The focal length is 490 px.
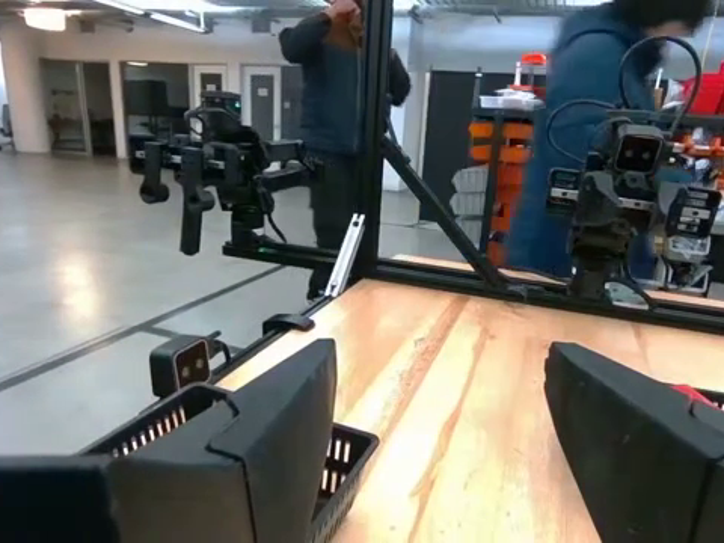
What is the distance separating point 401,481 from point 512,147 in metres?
2.558

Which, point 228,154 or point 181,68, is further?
point 181,68

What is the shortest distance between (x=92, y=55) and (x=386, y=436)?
5612 mm

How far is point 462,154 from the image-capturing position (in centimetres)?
385.2

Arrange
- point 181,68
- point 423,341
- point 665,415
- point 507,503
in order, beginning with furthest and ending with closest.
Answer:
point 181,68
point 423,341
point 507,503
point 665,415

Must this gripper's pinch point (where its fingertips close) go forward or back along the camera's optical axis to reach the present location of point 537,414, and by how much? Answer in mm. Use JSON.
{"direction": "forward", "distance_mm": 340}

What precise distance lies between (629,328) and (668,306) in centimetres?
9.7

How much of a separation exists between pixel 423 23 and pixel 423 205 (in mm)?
4054

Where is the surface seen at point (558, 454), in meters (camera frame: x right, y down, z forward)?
(0.162, 0.151, 0.392)

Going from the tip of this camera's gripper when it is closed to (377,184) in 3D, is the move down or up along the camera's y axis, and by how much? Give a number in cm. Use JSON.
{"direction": "up", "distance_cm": 15.7}

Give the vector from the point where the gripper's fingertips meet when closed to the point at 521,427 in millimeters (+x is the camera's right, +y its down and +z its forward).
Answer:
(125, 120, 318)

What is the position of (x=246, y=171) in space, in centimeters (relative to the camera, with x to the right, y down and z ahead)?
(-19.0, -16.6, 82.6)

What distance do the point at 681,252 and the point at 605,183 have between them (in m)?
1.737

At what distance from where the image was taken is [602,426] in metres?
0.079

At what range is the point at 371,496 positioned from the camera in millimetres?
342

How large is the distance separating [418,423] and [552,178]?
1.106 ft

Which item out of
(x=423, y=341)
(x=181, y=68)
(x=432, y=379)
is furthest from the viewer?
(x=181, y=68)

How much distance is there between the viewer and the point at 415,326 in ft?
2.091

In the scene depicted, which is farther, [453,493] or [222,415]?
[453,493]

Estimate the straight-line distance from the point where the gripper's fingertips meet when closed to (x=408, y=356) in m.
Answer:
0.451

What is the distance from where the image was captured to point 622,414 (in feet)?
0.239

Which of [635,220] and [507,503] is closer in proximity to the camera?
[507,503]

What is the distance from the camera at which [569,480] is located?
1.190ft

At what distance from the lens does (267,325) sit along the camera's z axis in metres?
0.625

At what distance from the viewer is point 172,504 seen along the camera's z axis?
0.044m

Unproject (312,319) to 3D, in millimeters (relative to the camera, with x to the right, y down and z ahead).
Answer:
(-63, 62, 648)

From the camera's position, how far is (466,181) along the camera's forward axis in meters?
2.882
